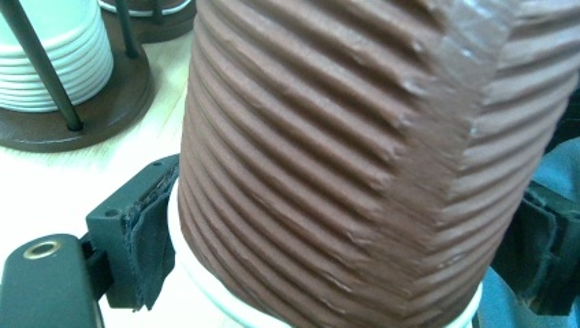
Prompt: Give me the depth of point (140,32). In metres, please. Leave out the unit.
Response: 0.22

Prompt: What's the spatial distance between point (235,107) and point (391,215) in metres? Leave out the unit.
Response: 0.03

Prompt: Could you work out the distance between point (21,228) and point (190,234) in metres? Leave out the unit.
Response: 0.15

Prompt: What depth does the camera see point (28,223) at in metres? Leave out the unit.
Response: 0.15

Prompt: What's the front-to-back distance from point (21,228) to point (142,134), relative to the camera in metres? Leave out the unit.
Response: 0.04

